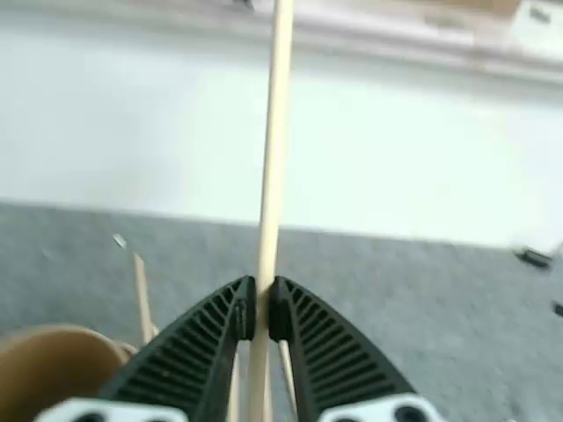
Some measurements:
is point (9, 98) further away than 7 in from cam yes
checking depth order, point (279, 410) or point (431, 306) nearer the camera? In this photo, of point (279, 410) and point (431, 306), the one closer to the camera is point (279, 410).
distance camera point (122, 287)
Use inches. The distance from the camera to point (122, 287) is 16.6 in.
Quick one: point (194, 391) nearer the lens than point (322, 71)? yes
